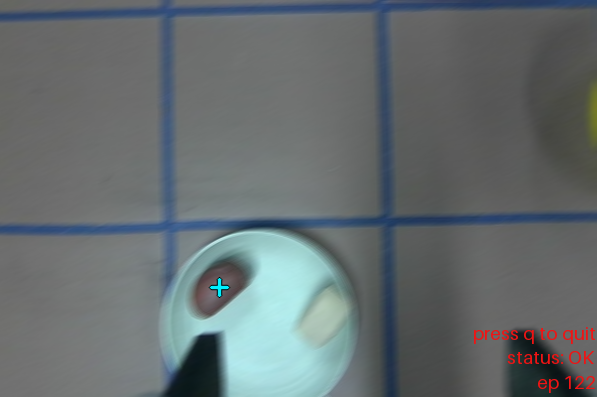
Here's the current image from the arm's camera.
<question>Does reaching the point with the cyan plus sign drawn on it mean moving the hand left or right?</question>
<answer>left</answer>
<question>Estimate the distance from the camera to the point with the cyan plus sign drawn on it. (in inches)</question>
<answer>18.7 inches</answer>
